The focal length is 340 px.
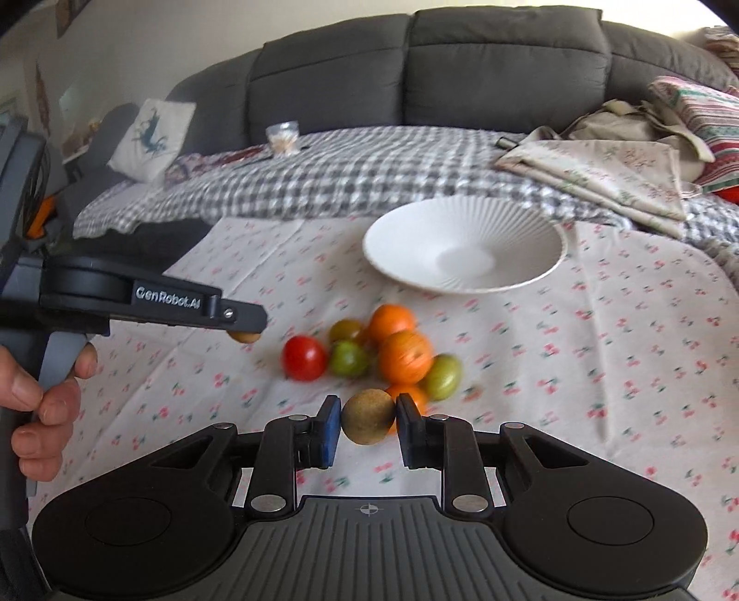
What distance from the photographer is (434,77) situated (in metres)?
0.781

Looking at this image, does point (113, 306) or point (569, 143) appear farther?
point (569, 143)

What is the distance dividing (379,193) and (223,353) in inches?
12.65

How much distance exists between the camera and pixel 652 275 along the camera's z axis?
0.295 m

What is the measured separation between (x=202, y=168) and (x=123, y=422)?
0.893 m

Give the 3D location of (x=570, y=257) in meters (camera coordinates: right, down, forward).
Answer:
(0.238, -0.075, 0.359)

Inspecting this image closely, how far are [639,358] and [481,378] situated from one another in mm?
148

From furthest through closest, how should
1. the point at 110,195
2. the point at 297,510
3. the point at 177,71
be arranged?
1. the point at 177,71
2. the point at 110,195
3. the point at 297,510

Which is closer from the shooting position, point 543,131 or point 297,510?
point 297,510

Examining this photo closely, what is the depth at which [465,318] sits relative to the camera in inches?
12.12

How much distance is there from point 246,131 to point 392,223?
1019mm

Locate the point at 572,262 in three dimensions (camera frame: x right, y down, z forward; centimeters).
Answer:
(23.5, -6.6, 35.0)

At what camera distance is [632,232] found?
1.113ft

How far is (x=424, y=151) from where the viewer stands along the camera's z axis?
55.4cm

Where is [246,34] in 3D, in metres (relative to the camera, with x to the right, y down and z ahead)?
(-0.538, -1.229, 1.034)

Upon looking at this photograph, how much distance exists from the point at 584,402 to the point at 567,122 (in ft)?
2.584

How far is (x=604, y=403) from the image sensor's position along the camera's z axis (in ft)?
0.681

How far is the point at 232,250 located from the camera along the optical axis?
0.503 m

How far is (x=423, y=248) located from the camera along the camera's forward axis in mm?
394

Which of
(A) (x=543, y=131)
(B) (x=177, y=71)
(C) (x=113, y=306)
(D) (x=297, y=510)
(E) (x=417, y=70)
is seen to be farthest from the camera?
(B) (x=177, y=71)

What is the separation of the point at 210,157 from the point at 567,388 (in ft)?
4.133

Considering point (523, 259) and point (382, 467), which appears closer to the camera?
point (382, 467)

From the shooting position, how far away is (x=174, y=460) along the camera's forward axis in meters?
0.070
